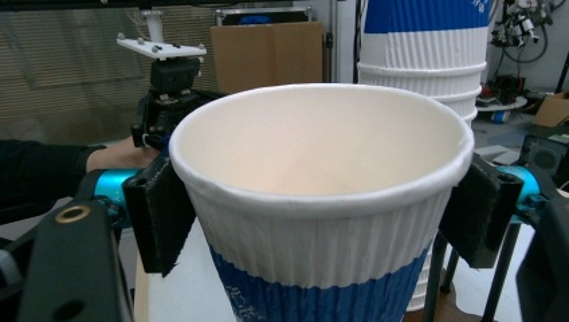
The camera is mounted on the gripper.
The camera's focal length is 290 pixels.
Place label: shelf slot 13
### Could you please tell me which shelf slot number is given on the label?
The label gives shelf slot 13.

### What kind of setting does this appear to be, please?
A workshop or robotics lab.

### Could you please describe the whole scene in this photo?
A white and blue paper cup with ridged sides is held between two black gripper fingers in the foreground. Behind it are a stack of similar cups, a cardboard box and a person's hand in a dark sleeve near some black equipment. Various other pieces of equipment can be seen in the background.

### Between point [201, 19] and the cup at [322, 201], what's the distance? I need it in centimetres. Digits only.
249

### How far does point [48, 113] lie from the point of view of this shot? I need it in centimetres. Digits only.
210

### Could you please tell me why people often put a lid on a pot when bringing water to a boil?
A lid keeps the heat in, so the water boils faster.

### Range to the cup at [322, 201]? I need it in centimetres. Digits only.
5

### If I'm looking through this camera, how far away is point [31, 24]? I need it in centimetres. Digits only.
189

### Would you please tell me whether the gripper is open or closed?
The gripper is partly open, with its fingers on either side of a paper cup.

